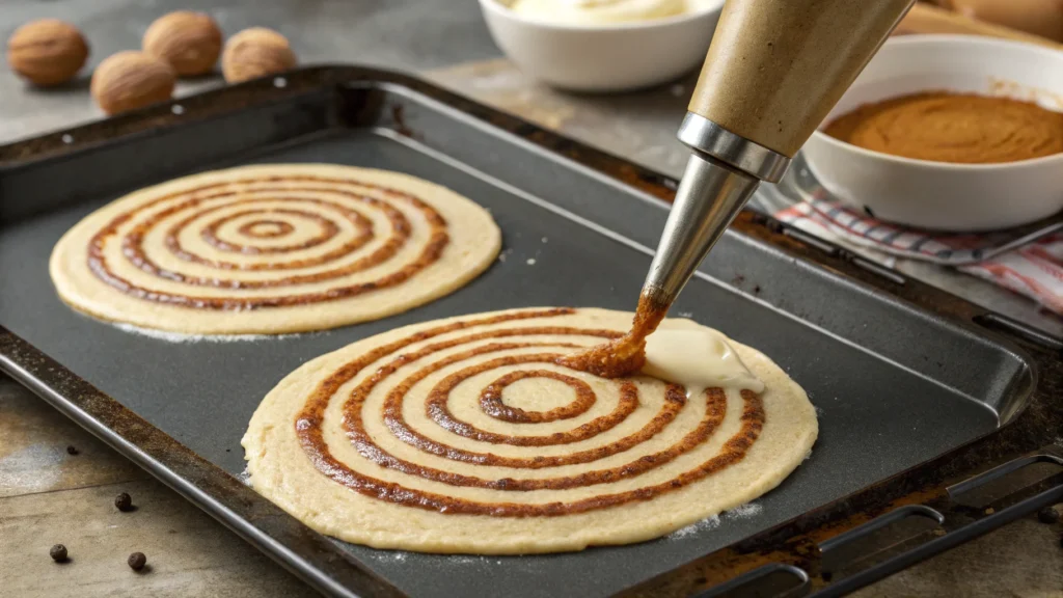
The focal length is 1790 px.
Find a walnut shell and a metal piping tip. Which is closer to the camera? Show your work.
Walnut shell: pixel (132, 81), depth ≈ 83.9 cm
Metal piping tip: pixel (697, 222), depth ≈ 51.9 cm
Compare the depths: 51.9 < 83.9
Closer: metal piping tip
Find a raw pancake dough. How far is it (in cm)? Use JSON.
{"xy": [515, 439], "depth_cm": 55.7}
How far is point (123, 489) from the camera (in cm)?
55.8
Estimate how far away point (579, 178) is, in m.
0.705
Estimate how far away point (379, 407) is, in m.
0.581
